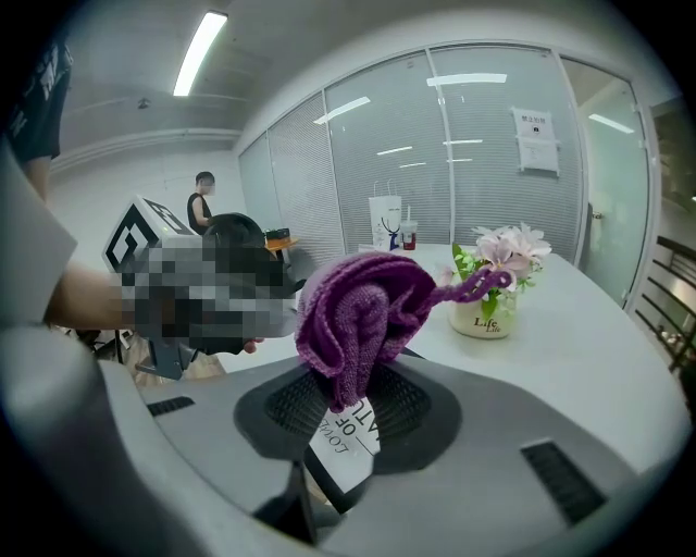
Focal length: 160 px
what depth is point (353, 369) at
About 7.9 centimeters.
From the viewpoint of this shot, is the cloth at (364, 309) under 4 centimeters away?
No.
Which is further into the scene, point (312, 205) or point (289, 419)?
Point (312, 205).
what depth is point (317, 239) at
About 210.1 centimeters.
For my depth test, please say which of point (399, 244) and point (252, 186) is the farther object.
Point (252, 186).
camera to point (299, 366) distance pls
About 8.0 centimeters.
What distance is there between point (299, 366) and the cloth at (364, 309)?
About 4.8 centimeters.
